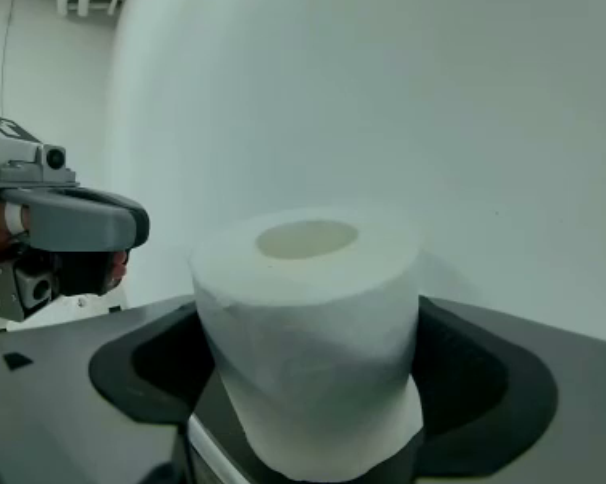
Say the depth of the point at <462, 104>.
It's roughly 9.3 centimeters from the lens.
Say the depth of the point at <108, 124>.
It's roughly 114.3 centimeters from the lens.
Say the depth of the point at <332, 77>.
It's roughly 13.7 centimeters from the lens.
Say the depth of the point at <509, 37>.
It's roughly 6.6 centimeters from the lens.
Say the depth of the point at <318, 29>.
It's roughly 13.3 centimeters from the lens.
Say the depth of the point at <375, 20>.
It's roughly 10.5 centimeters from the lens.
